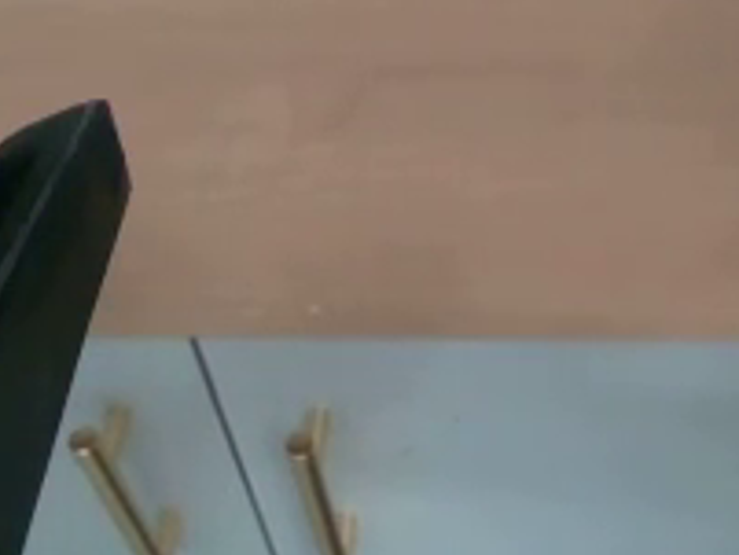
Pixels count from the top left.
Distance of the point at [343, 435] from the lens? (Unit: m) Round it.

0.49

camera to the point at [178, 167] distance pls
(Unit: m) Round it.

0.44

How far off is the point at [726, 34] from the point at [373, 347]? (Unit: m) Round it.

0.19

